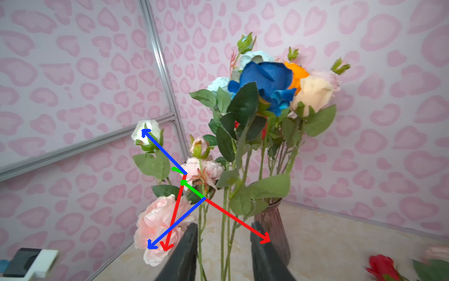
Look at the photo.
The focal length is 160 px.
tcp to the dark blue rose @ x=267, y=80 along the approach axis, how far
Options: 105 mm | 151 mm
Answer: 105 mm
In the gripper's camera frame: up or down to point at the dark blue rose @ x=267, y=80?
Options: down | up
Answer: up
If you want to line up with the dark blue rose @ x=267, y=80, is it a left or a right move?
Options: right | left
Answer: right
